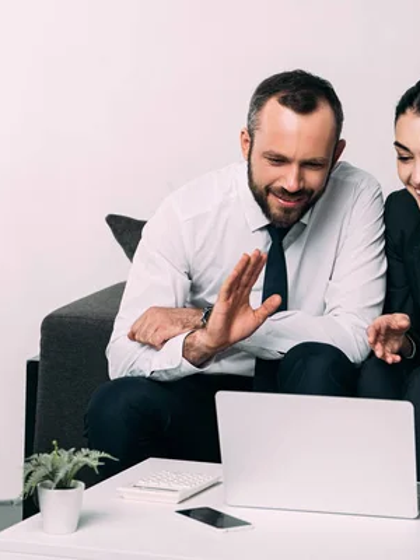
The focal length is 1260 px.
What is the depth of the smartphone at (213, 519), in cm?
194.3
